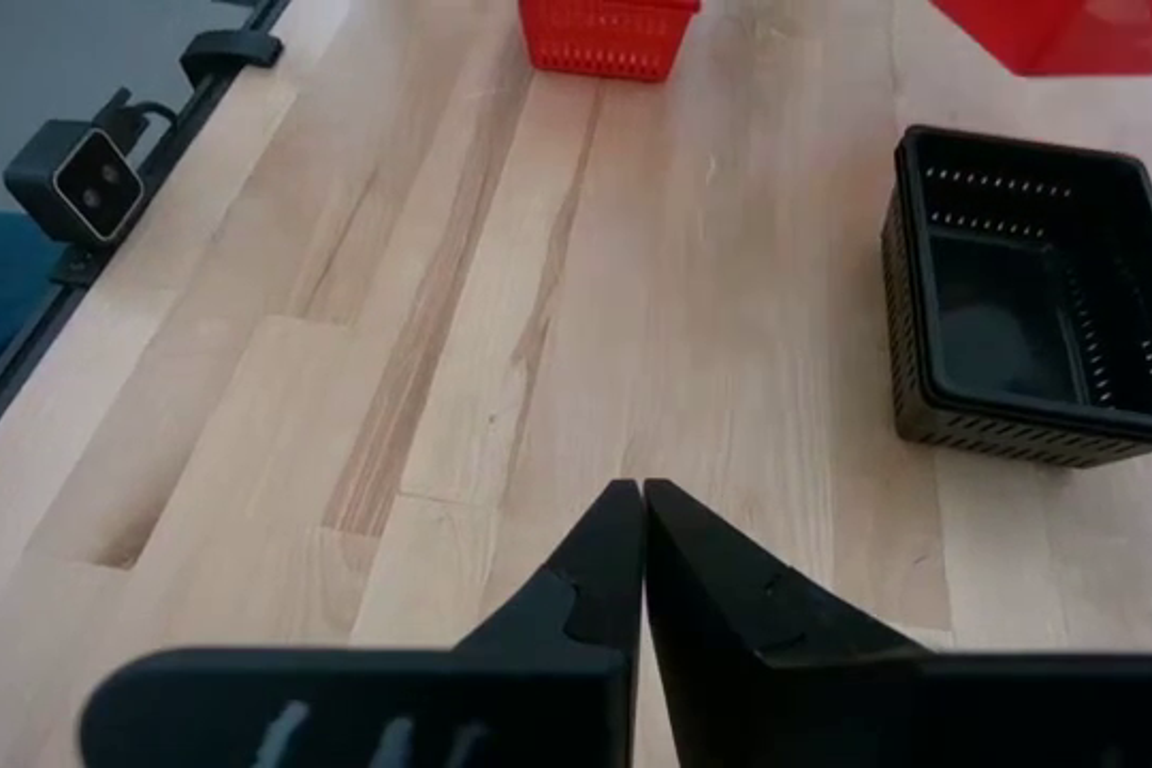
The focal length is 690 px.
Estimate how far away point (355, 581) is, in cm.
27.2
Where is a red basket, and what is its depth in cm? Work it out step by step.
Position in the image: (609, 39)
Edges: (528, 40), (681, 40)
Apparent size = 681 - 528 = 153 px
Actual size ≈ 9.3 cm
Distance = focal length × actual size / apparent size = 690 × 9.3 / 153 = 41.9 cm
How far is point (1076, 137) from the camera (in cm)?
42.9
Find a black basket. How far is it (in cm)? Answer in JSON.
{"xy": [1054, 363], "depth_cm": 33.1}
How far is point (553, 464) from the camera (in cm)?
30.1
